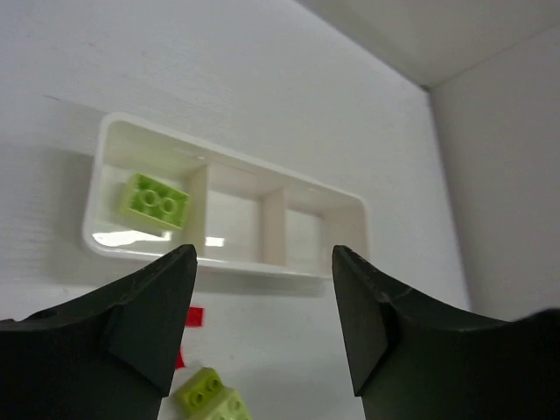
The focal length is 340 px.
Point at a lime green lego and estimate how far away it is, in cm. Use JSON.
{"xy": [150, 201], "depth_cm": 26.7}
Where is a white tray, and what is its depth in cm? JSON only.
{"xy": [261, 219], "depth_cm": 36.0}
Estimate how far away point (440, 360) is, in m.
0.054
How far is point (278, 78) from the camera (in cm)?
44.2
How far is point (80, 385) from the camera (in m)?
0.064
